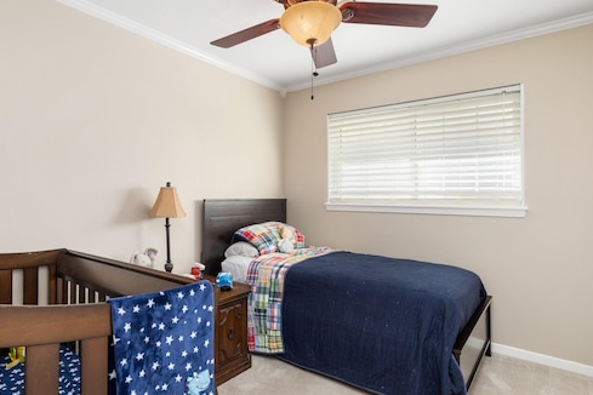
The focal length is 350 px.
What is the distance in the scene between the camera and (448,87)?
9.57 feet

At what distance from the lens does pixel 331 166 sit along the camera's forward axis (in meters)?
3.67

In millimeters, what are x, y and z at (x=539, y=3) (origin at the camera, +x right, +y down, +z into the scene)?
(1552, -1246, 2191)

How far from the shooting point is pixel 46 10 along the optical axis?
2051 millimetres

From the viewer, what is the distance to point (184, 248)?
2919 millimetres

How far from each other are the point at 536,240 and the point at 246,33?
2474 millimetres

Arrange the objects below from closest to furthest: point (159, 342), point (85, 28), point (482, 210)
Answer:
point (159, 342) < point (85, 28) < point (482, 210)

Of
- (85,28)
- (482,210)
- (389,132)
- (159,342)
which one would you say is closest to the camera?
(159,342)

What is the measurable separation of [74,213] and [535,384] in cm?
315

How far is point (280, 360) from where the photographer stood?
2.60 meters

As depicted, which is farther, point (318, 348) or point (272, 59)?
point (272, 59)

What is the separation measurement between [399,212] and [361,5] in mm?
1966

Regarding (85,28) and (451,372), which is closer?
(451,372)

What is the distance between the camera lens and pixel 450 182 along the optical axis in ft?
9.65

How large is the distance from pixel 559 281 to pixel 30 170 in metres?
3.52

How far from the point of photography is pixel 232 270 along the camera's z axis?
2918mm

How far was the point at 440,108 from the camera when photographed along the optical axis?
2.99 meters

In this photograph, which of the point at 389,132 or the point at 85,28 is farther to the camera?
the point at 389,132

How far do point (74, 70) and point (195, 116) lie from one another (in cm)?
96

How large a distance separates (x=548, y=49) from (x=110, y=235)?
338 centimetres

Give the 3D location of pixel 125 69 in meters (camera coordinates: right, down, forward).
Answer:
(-1.22, -0.91, 2.46)

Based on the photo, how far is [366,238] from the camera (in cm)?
336

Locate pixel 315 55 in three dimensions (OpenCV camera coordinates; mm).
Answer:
(117, -856, 2065)
